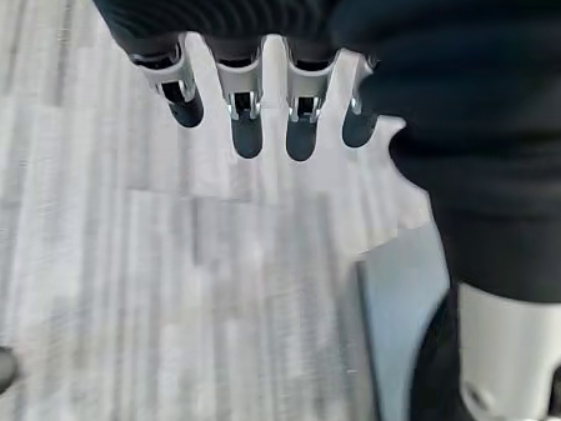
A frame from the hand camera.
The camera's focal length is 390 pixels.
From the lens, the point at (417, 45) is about 58 mm away.
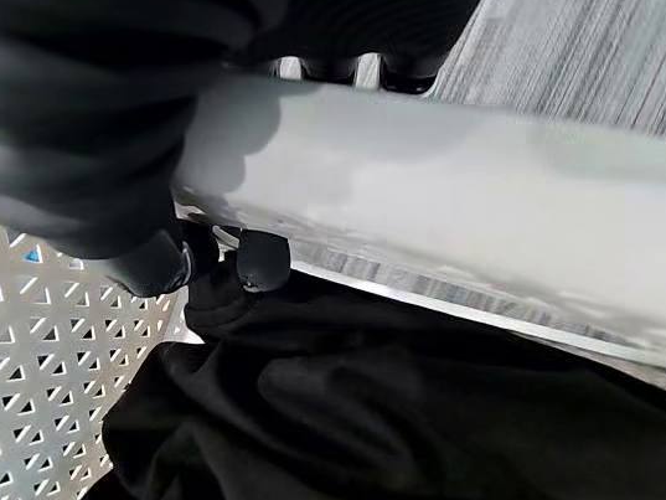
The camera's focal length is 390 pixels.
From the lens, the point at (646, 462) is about 107 mm away.
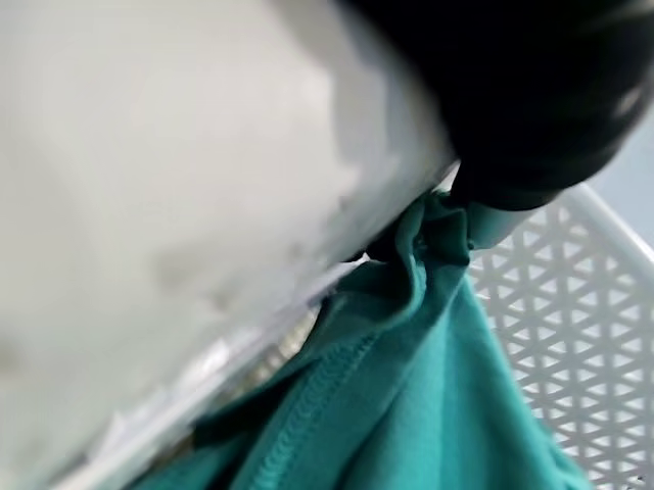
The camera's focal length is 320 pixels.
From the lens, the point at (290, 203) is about 61 mm away.
